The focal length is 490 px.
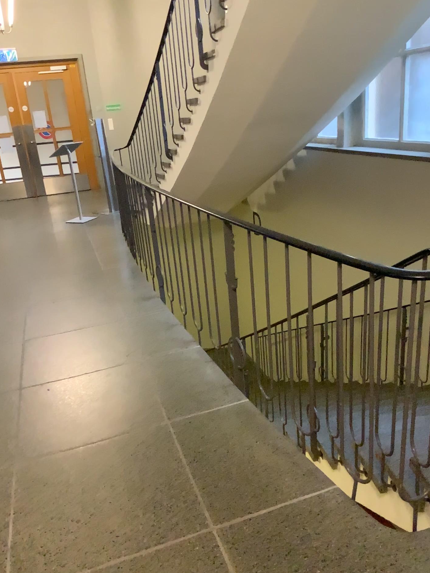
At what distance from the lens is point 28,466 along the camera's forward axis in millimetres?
2102

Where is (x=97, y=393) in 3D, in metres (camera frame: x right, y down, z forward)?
(-0.63, 0.57, 2.62)

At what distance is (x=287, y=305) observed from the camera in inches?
80.8

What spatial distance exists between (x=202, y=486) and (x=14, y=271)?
3.65 metres

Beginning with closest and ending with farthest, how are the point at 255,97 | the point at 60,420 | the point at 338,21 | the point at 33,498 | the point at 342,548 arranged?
the point at 342,548 < the point at 33,498 < the point at 60,420 < the point at 338,21 < the point at 255,97

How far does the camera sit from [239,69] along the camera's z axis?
3.72 m

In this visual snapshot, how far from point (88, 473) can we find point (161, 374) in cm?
81

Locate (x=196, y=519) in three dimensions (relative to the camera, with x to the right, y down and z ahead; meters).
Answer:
(-0.07, 0.84, 1.76)

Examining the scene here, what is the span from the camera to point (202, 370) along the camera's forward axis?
277cm

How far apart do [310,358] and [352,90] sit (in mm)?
3020

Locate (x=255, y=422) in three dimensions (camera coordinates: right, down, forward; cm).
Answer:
(19, 63, 226)

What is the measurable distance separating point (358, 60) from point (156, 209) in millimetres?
2033

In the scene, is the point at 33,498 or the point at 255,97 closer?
the point at 33,498

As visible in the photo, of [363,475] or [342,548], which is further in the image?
[363,475]

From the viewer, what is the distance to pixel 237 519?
5.71 feet

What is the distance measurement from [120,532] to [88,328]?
1881mm

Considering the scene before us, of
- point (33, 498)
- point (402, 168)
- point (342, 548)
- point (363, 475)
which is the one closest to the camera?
point (342, 548)

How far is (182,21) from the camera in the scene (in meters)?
4.34

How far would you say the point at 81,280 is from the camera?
4.44 meters

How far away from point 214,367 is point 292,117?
274cm

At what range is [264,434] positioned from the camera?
2.17m

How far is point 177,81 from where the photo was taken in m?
4.78

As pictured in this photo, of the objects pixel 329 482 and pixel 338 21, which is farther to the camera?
pixel 338 21
